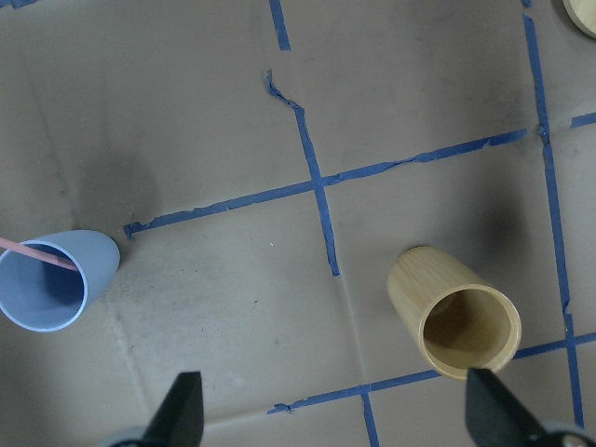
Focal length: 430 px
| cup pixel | 50,280 |
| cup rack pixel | Not in frame. |
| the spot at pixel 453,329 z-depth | 0.419 m. |
